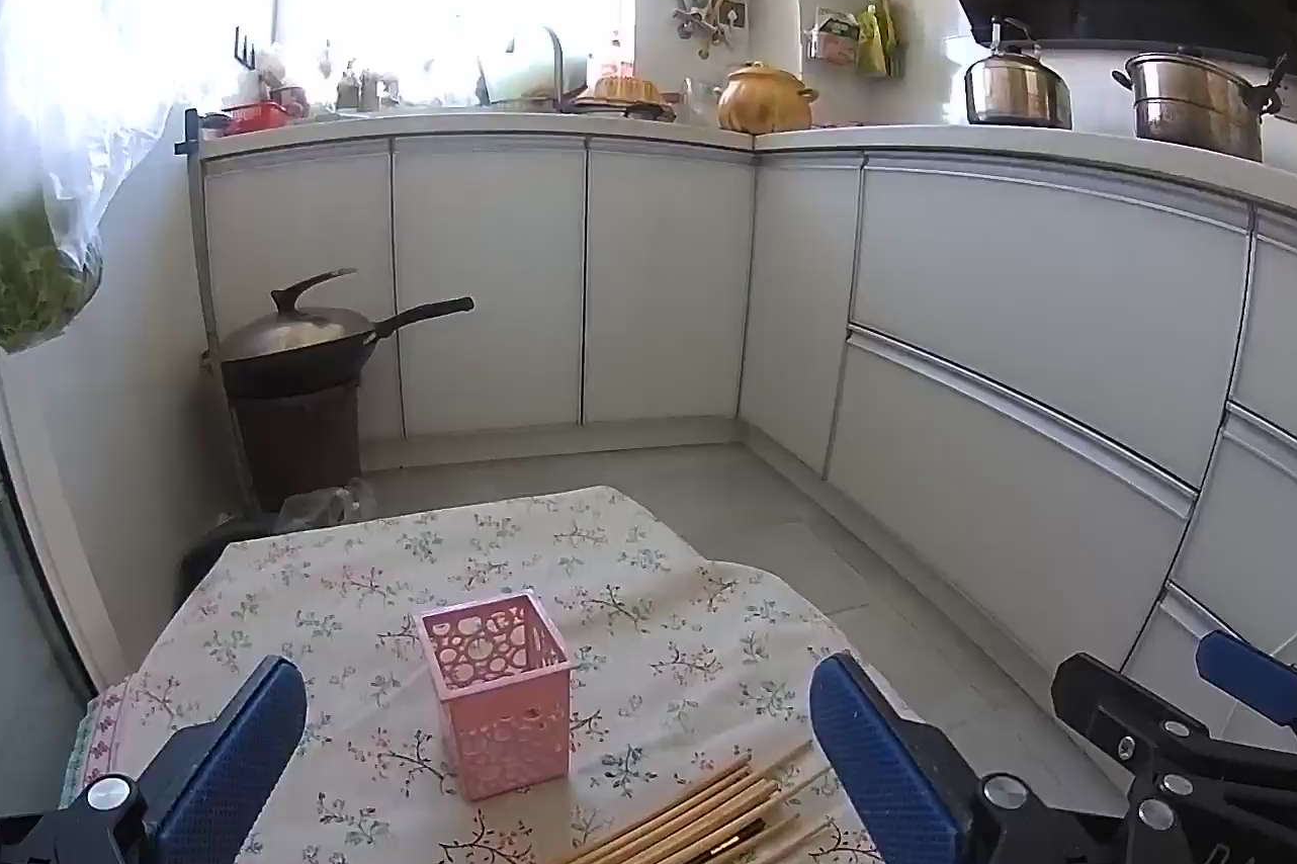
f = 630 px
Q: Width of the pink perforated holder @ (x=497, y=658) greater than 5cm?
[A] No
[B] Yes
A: B
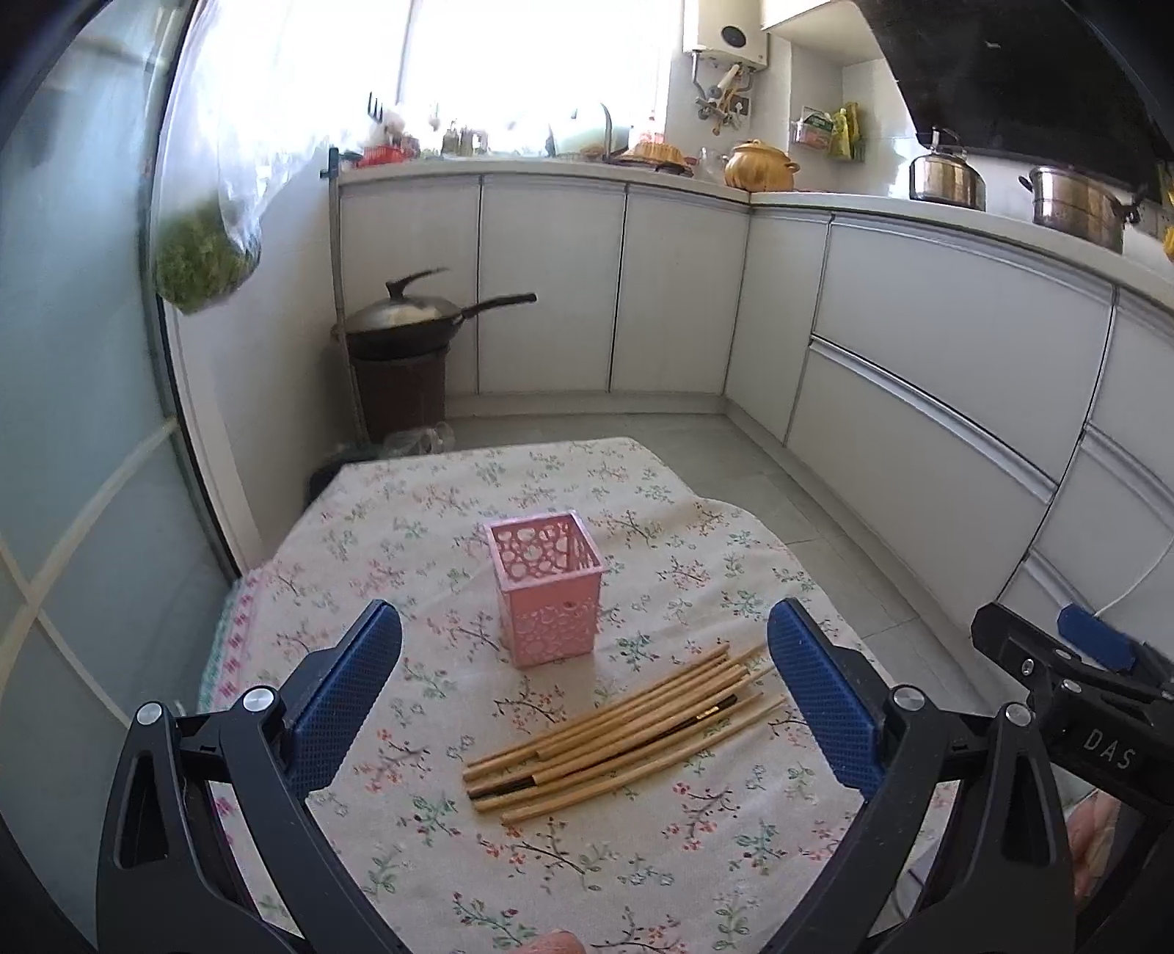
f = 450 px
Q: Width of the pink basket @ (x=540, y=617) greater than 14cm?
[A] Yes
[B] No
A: B
